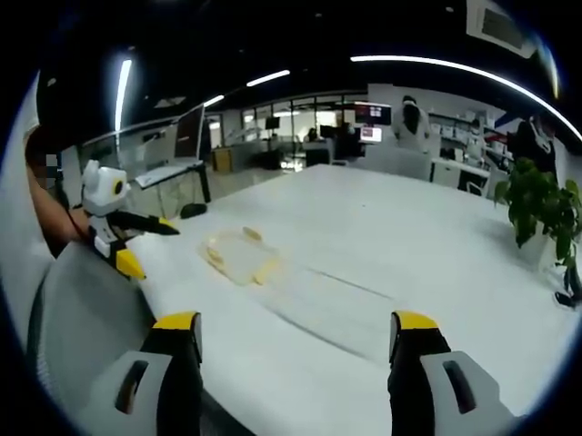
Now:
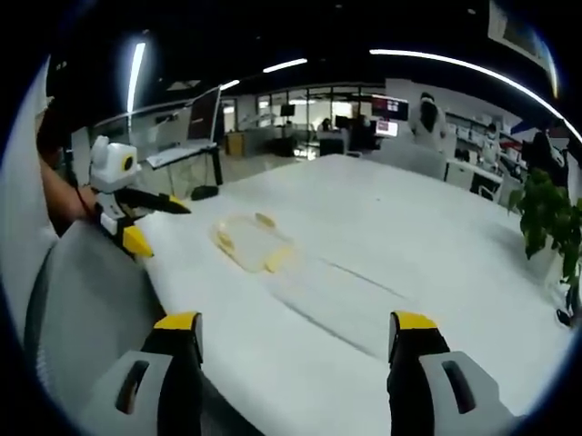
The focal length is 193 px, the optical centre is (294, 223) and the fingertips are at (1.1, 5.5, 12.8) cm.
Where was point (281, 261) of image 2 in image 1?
[268, 273]
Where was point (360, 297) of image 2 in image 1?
[349, 303]
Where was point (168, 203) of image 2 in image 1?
[158, 224]
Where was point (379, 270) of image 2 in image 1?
[367, 275]
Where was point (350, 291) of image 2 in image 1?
[339, 297]
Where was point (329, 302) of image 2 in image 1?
[319, 310]
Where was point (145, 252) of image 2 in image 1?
[138, 275]
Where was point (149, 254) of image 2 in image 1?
[142, 277]
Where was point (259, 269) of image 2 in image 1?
[248, 282]
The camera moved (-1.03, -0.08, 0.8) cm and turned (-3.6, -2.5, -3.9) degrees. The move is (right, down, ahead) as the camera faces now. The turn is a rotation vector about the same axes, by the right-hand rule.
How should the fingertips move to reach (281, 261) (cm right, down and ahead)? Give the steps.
In image 1: (268, 273)
Lens distortion: small
Corrected for the turn = (268, 273) rotated by (3.6, 2.5, 3.9) degrees = (274, 258)
Disparity in x = 274 - 281 = -7 px, too small to triangulate
Depth by eye ~ 32.2 cm
Right of the camera = (x - centre x) * depth / focal length = (281 - 294) * 32.2 / 193 = -2.2 cm
Down from the camera = (y - centre y) * depth / focal length = (261 - 223) * 32.2 / 193 = 6.3 cm
From the fingertips = (right, down, depth) - fingertips = (-2.2, 6.3, 32.2) - (1.1, 5.5, 12.8) = (-3.3, 0.8, 19.4) cm
Between the fingers? no
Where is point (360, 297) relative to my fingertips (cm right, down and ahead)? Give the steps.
In image 1: (349, 303)
Lens distortion: small
Corrected for the turn = (349, 303) rotated by (3.6, 2.5, 3.9) degrees = (352, 294)
Disparity in x = 352 - 360 = -8 px, too small to triangulate
Depth by eye ~ 25.2 cm
Right of the camera ~ 9.6 cm
Down from the camera ~ 10.7 cm
From the fingertips = (right, down, depth) - fingertips = (9.6, 10.7, 25.2) - (1.1, 5.5, 12.8) = (8.5, 5.2, 12.4) cm
Between the fingers? no
